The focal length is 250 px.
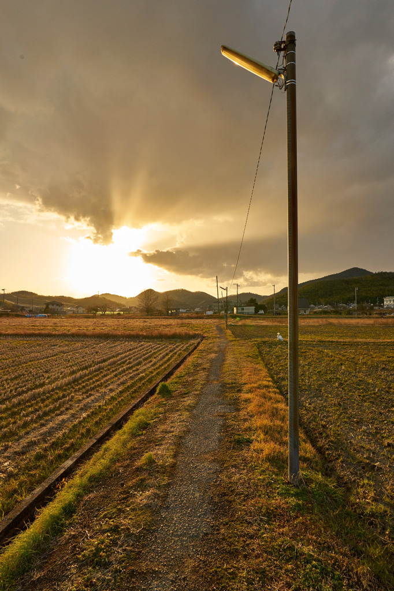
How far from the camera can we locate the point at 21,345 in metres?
28.8

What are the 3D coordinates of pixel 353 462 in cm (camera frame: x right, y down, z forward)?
(405, 433, 643)

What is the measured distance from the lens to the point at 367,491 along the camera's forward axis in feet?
17.6

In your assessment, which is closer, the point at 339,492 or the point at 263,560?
the point at 263,560

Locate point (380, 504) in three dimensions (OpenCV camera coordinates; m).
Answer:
(3.68, 4.20, 4.99)

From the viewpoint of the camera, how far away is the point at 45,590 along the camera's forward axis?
3.41 meters

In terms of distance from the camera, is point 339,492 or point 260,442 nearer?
point 339,492

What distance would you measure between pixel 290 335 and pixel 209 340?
1033 inches

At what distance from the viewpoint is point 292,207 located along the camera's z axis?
539 cm

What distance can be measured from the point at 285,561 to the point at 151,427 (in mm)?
5570

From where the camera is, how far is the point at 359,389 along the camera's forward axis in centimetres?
1234

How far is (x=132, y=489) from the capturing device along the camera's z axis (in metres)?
5.32

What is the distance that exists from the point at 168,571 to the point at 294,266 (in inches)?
216

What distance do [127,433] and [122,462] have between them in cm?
154

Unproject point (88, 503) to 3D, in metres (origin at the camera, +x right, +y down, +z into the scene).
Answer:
(-2.20, 4.20, 5.02)

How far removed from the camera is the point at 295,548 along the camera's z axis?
3.89 metres

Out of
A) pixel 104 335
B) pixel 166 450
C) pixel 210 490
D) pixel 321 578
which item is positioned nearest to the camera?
pixel 321 578

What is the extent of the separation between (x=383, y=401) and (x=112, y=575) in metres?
11.9

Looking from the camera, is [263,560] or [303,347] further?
[303,347]

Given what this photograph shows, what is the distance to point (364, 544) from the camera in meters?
4.11

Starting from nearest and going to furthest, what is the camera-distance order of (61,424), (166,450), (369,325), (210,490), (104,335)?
(210,490) → (166,450) → (61,424) → (104,335) → (369,325)

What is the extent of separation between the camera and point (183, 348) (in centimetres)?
2661

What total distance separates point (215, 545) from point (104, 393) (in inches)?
376
